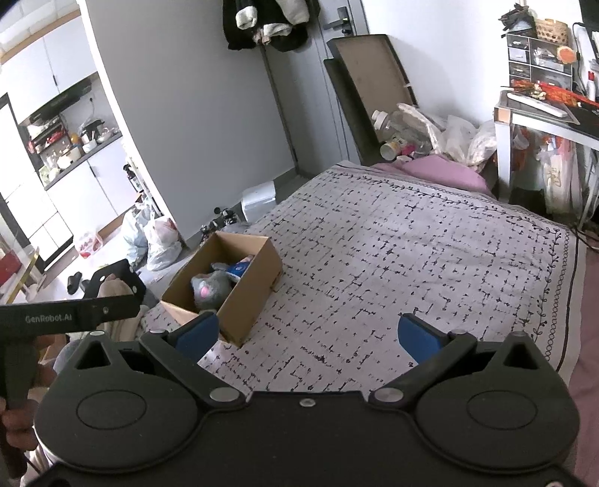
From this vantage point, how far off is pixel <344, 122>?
approx. 135.7 cm
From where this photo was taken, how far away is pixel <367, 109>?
approx. 82.8 cm
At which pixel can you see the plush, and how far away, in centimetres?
<211, 286>, 47.8 cm
